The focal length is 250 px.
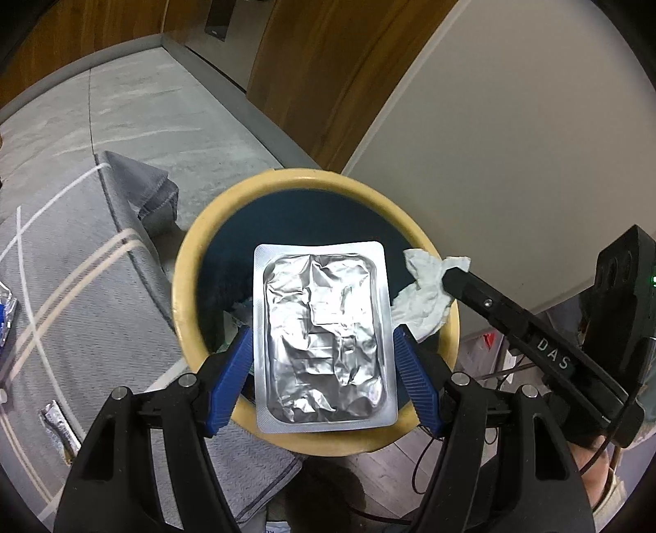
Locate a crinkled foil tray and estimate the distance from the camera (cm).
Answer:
(323, 336), 11.4 cm

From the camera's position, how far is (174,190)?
0.331m

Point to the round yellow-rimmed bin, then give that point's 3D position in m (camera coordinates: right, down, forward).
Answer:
(185, 262), at (-0.098, -0.005, 0.158)

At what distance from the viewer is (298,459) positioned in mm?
157

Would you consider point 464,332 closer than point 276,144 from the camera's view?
Yes

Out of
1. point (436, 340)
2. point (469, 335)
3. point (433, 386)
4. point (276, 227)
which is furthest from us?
point (469, 335)

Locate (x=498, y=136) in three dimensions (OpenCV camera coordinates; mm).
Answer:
(167, -127, 173)

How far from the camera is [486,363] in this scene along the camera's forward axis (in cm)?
51.4

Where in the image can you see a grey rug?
[82, 311]

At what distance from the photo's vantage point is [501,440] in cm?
5.1

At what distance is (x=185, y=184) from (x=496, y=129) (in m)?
0.572

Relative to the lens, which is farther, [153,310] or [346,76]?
[346,76]

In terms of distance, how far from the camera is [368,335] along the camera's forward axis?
114 millimetres

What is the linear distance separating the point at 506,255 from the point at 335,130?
0.367 meters

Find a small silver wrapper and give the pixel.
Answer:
(59, 427)

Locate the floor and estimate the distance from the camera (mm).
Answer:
(172,123), 547 mm

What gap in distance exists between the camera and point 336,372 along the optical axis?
110 millimetres

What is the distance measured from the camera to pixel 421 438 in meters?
0.421

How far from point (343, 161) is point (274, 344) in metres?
0.426

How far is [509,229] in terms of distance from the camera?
0.697ft

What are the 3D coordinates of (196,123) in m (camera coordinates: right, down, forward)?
(-0.374, -0.426, 0.577)

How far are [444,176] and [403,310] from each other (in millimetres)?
178
